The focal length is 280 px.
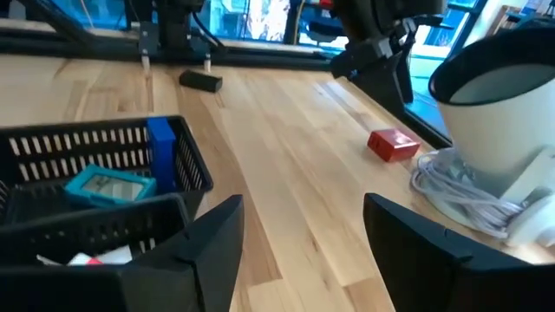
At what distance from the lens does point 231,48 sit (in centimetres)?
58.8

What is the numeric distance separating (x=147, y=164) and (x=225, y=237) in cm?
23.3

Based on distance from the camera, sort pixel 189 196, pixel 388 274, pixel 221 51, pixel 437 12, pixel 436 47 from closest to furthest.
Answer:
pixel 388 274 → pixel 189 196 → pixel 437 12 → pixel 221 51 → pixel 436 47

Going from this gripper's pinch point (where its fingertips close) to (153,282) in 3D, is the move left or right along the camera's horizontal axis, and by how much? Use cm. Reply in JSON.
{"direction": "left", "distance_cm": 3.1}

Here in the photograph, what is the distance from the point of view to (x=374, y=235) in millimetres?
96

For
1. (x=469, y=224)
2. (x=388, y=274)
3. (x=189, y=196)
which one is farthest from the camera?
(x=469, y=224)

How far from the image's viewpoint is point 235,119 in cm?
39.7

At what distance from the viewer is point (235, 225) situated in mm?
88

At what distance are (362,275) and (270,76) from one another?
0.42 metres

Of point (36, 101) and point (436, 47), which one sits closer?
point (36, 101)

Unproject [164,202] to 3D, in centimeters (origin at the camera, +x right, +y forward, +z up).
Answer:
(-7.9, 18.5, -3.1)

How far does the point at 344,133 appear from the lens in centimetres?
42.5

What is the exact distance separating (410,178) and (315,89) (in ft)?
0.86

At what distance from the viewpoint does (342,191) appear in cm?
31.6

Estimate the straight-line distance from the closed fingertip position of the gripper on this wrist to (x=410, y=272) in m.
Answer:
0.04

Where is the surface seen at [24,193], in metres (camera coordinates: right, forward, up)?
(-0.213, 0.229, -0.031)

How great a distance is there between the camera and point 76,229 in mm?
167

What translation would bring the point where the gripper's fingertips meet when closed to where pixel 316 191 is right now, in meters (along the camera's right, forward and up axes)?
(0.025, 0.198, -0.021)

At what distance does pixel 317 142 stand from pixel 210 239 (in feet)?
1.08

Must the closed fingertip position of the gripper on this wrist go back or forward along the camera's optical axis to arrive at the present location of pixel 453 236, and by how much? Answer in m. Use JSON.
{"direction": "back", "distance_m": 0.039}

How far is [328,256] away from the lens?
24.1cm

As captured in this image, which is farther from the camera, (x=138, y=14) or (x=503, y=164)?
(x=138, y=14)

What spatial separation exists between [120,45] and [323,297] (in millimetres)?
507

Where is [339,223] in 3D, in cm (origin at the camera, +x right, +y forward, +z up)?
(5.5, 27.6, -6.6)

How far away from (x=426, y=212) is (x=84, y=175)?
1.119ft

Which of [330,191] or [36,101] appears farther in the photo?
[36,101]

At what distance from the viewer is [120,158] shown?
0.26m
